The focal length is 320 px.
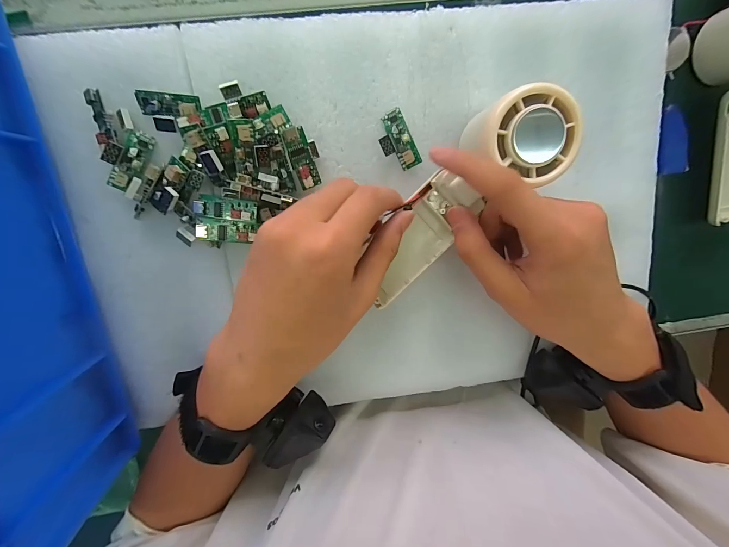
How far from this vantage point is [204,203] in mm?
205

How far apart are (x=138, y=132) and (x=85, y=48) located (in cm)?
5.2

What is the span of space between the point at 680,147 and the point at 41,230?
0.466m

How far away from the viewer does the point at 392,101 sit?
215 mm

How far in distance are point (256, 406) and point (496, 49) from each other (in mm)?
277

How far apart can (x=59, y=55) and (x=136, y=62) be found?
4.4cm

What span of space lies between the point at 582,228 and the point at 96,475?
1.108 ft

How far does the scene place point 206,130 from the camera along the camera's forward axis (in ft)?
0.616

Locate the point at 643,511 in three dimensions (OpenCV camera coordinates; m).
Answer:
(0.159, 0.136, 0.181)

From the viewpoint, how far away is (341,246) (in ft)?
0.492

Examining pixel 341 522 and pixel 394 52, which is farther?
pixel 394 52

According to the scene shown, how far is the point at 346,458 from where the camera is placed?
232 mm

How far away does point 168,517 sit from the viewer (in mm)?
224

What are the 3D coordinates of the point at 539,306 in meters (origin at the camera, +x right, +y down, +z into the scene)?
(0.106, 0.020, 0.193)

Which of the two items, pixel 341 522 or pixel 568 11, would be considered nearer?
pixel 341 522

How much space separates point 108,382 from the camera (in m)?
0.233

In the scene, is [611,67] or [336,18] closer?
[336,18]

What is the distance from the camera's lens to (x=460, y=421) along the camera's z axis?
256 mm

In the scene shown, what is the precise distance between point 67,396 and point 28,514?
0.061 m

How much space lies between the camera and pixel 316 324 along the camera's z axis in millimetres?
165

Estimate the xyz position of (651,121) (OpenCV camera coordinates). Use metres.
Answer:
(0.217, -0.115, 0.241)
